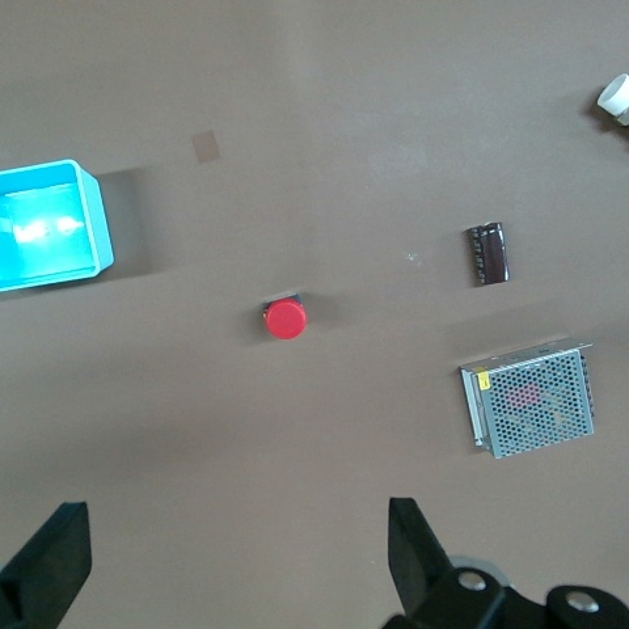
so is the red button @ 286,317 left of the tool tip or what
no
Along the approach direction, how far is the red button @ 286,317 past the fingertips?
32.2 cm
